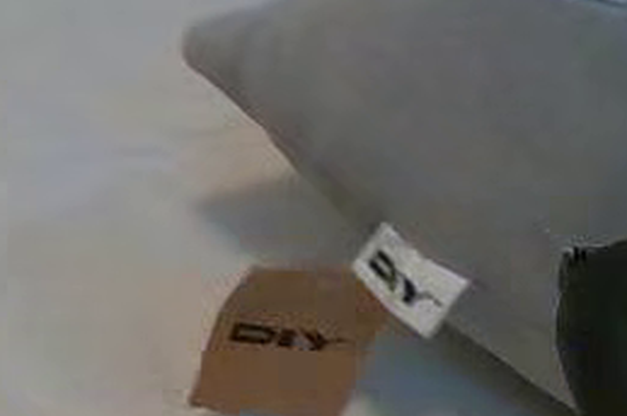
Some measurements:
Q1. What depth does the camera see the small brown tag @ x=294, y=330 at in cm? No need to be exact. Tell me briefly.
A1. It's roughly 25 centimetres from the lens.

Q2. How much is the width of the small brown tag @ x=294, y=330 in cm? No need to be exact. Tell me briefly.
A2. roughly 4 centimetres

